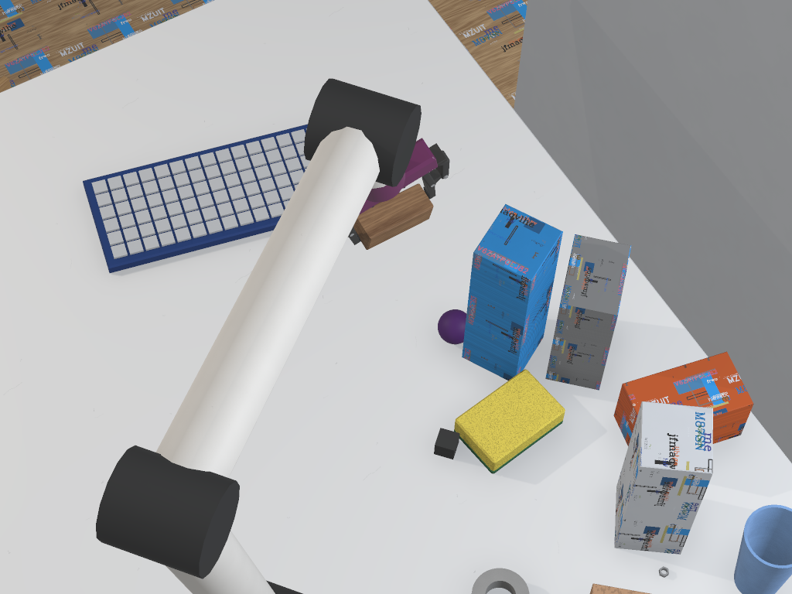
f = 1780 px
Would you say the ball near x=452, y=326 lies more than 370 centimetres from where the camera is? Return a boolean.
False

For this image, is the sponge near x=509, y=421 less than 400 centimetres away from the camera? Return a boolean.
True

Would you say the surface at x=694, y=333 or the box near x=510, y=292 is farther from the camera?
My answer is the surface at x=694, y=333.

